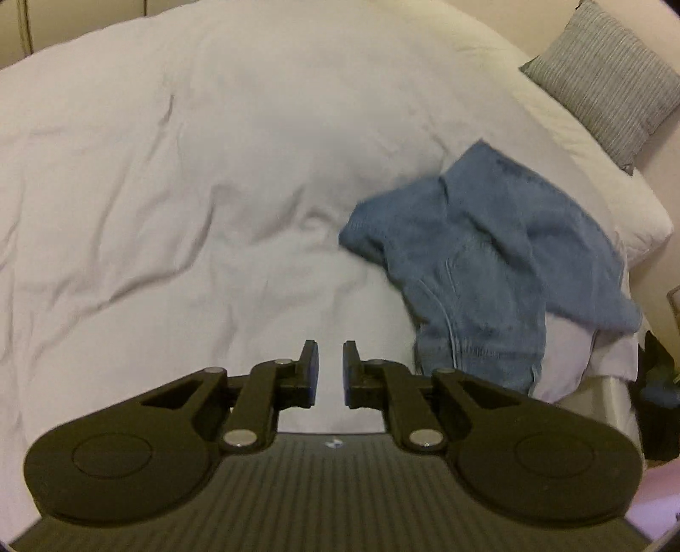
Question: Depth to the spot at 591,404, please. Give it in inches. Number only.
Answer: 18.0

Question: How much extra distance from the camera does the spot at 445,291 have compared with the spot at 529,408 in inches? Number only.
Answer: 12.9

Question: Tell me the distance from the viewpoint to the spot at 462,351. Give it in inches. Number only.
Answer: 14.5

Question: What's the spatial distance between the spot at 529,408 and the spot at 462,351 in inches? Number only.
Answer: 13.0

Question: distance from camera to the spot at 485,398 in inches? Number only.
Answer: 3.1

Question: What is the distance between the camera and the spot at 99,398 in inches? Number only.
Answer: 10.2

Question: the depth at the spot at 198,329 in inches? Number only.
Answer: 13.1

